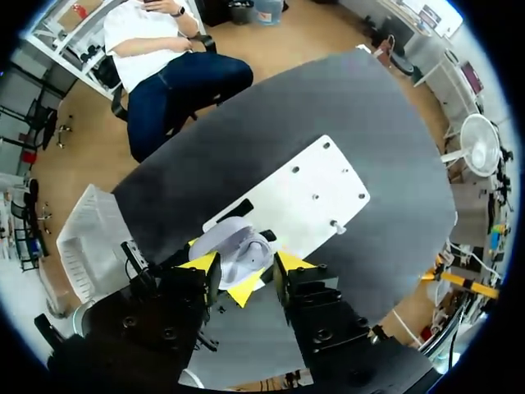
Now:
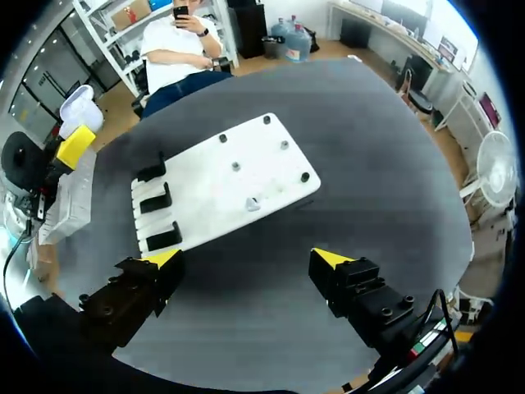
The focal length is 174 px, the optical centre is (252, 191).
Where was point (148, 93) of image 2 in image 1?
[123, 90]
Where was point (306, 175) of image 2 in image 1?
[362, 195]
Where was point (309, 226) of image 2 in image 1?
[365, 229]
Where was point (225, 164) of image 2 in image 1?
[306, 197]
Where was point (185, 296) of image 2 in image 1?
hidden
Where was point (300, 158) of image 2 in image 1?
[356, 180]
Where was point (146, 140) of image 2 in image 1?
[190, 174]
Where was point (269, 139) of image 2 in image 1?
[332, 166]
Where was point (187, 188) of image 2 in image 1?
[276, 224]
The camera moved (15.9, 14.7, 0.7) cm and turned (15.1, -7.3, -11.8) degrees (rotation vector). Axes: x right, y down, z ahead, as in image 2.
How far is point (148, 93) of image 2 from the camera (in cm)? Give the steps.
In image 1: (123, 90)
Lens distortion: too large to triangulate
Estimated depth ≈ 78.7 cm
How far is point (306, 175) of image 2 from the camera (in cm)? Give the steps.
In image 1: (362, 195)
Lens distortion: too large to triangulate
Estimated depth ≈ 23.1 cm
